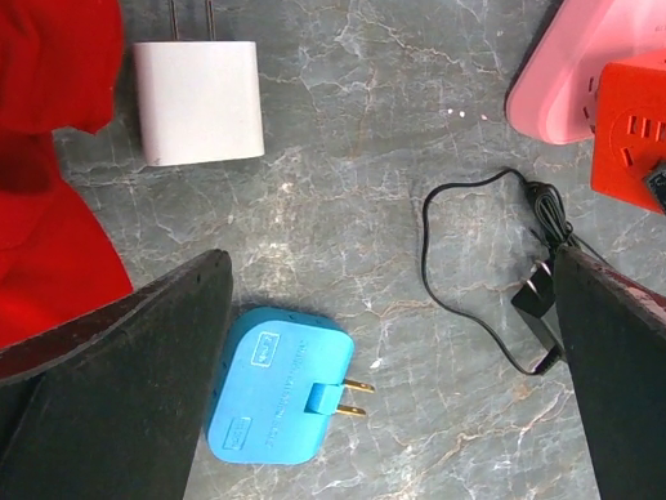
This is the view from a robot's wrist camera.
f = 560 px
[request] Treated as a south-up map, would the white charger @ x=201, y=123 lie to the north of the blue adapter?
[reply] no
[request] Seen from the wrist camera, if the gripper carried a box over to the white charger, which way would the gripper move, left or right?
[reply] left
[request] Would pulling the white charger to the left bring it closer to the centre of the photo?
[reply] no
